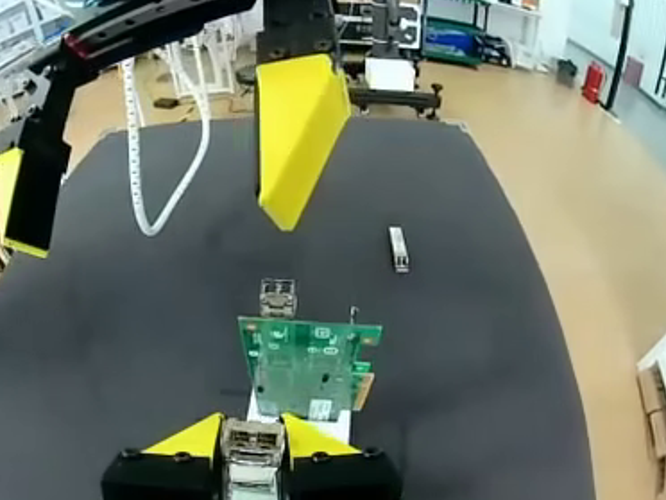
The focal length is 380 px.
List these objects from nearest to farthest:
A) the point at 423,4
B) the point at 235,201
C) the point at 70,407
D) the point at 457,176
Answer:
the point at 70,407
the point at 235,201
the point at 457,176
the point at 423,4

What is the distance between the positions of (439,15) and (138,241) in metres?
4.06

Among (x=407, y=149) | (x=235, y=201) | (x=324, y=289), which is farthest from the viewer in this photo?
(x=407, y=149)

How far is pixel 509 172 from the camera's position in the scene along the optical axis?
6.382 ft

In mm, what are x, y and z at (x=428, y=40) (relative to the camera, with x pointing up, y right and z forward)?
(2053, 1017, 3247)

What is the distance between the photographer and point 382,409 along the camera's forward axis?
282 millimetres

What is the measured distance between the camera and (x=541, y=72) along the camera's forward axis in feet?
11.64

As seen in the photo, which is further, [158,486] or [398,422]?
[398,422]

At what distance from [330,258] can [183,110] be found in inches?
99.85

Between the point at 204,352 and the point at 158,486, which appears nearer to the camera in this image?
the point at 158,486

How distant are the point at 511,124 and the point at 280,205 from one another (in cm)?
281.2

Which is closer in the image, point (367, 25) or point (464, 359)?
point (464, 359)

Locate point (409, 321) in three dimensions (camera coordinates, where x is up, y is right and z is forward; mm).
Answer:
(-65, 72, 344)

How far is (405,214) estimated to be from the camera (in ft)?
1.49

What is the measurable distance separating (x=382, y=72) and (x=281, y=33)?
95.81 inches

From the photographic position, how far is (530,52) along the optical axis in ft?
11.56

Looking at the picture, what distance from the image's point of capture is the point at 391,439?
0.865 feet

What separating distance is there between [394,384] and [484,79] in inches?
137.99

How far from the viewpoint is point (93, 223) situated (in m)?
0.43

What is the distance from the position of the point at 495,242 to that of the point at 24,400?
0.54m

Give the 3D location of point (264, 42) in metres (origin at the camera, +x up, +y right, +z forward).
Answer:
(0.052, -0.015, 0.083)

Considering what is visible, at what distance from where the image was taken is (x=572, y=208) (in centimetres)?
176.6

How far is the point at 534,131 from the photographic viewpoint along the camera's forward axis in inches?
93.44
